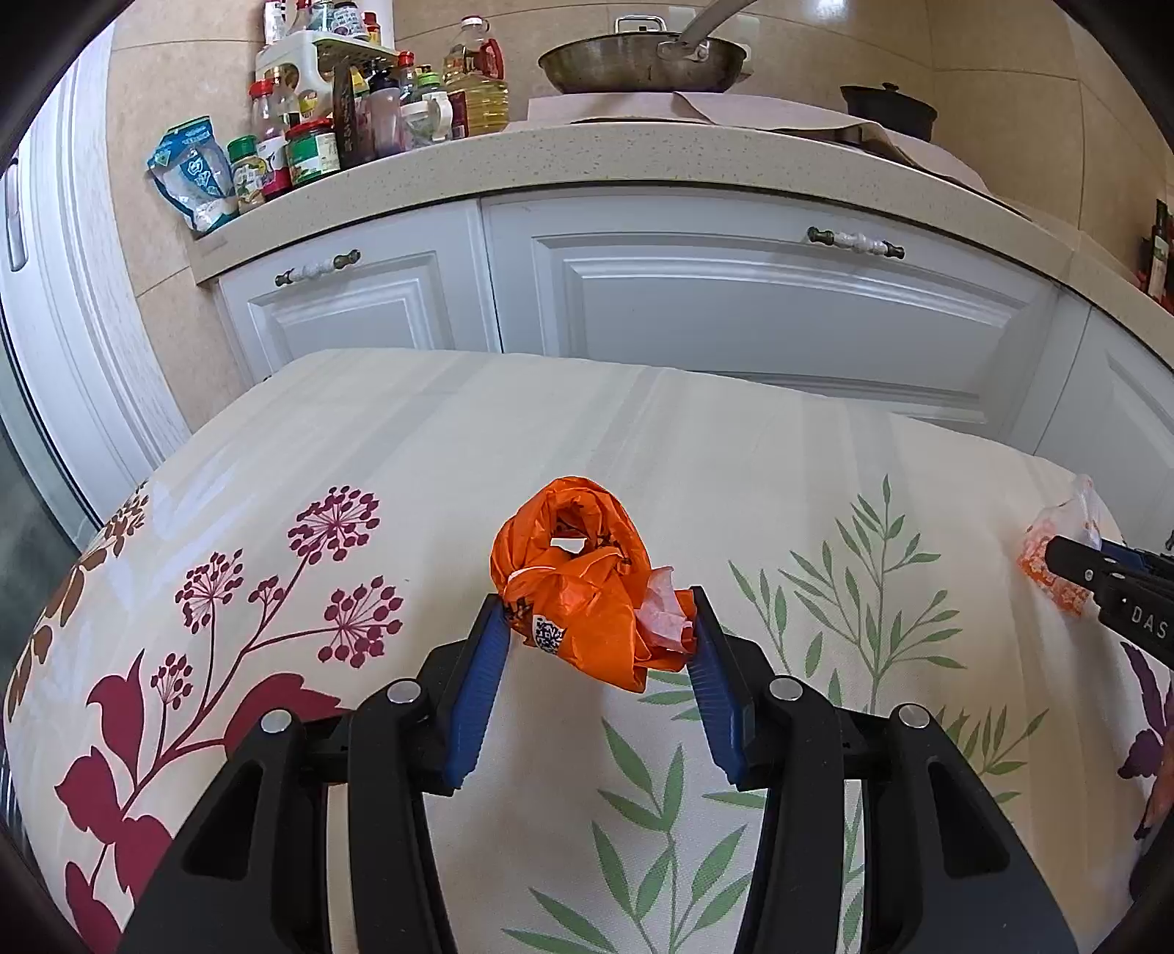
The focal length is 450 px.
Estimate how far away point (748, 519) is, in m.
0.188
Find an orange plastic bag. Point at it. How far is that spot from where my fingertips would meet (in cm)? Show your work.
Where the fingertips would meet: at (592, 610), depth ≈ 13.1 cm
Orange plastic bag: at (596, 607), depth ≈ 9.8 cm
Forward = object depth − fingertip depth = 9.8 − 13.1 = -3.3 cm
Right of the fingertips ≈ 0.1 cm
Down from the fingertips ≈ -0.9 cm
Total distance = √(forward² + right² + down²) = √((-3.3)² + 0.1² + (-0.9)²) = 3.4 cm
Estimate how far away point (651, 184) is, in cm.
35.2
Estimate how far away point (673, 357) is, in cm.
48.2
